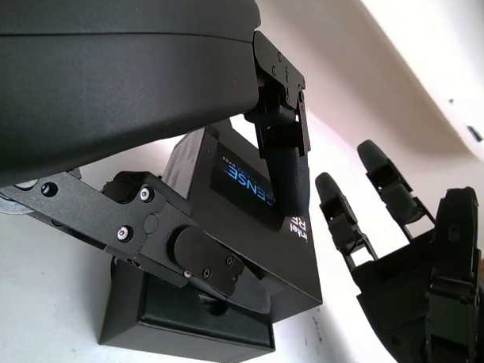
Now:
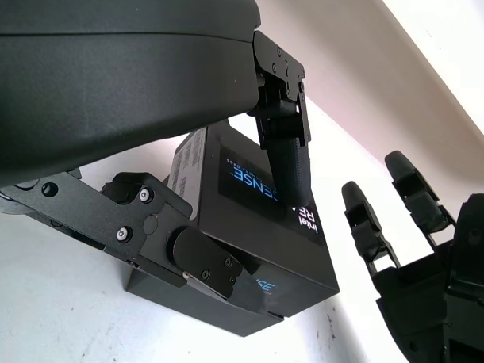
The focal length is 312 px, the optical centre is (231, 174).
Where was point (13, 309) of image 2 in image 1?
out of view
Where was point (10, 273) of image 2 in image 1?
out of view
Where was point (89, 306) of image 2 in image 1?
out of view
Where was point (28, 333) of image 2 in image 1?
out of view
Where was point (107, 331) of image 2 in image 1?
out of view
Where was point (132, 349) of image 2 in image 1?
out of view
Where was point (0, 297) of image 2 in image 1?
out of view
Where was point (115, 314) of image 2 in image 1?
out of view
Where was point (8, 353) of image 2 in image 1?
out of view
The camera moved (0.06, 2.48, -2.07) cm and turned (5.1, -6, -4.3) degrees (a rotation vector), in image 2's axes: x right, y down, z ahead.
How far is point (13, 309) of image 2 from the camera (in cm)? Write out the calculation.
In image 1: out of view, so can't triangulate
Depth by eye ~ 11.2 cm
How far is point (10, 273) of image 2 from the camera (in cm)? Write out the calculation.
In image 1: out of view, so can't triangulate
Depth by eye ~ 11.7 cm
